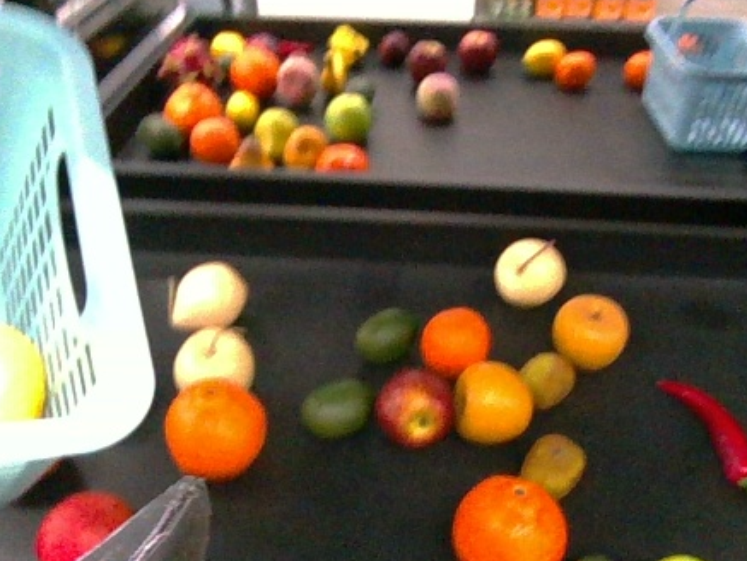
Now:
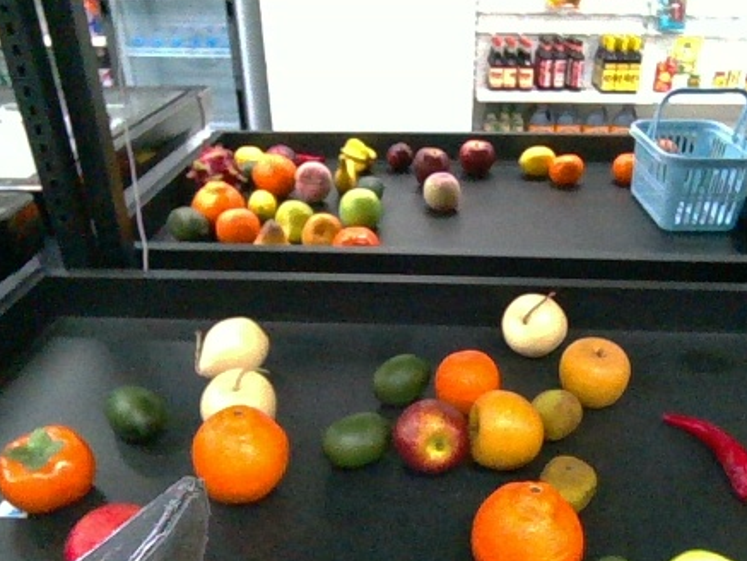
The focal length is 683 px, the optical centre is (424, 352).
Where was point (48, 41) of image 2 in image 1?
out of view
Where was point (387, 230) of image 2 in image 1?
[376, 143]
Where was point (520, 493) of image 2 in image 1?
[505, 494]
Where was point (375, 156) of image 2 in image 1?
[366, 46]
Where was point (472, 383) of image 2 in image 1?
[460, 347]
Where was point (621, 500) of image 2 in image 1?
[608, 480]
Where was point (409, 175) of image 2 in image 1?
[403, 71]
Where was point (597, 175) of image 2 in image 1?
[608, 75]
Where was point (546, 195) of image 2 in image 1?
[551, 101]
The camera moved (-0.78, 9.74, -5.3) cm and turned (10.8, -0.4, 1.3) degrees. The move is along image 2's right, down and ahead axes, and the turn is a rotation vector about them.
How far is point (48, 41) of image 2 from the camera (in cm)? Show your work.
In image 1: out of view, so can't triangulate
Depth ≈ 86.8 cm
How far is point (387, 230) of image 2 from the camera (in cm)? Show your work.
In image 1: (376, 143)
Lens distortion: small
Corrected for the turn = (376, 143) rotated by (-10.8, 0.4, -1.3) degrees = (379, 279)
Parallax in y = 279 - 230 = 49 px
Pixels from centre = 279 - 352 = -73 px
Depth = (focal length * move down - pixels from centre * move ahead) / parallax = (683 * 9.74 - (-73) * (-5.3)) / 49 = (6652.42 - 386.9) / 49 = 6265.52 / 49 = 127.9 cm
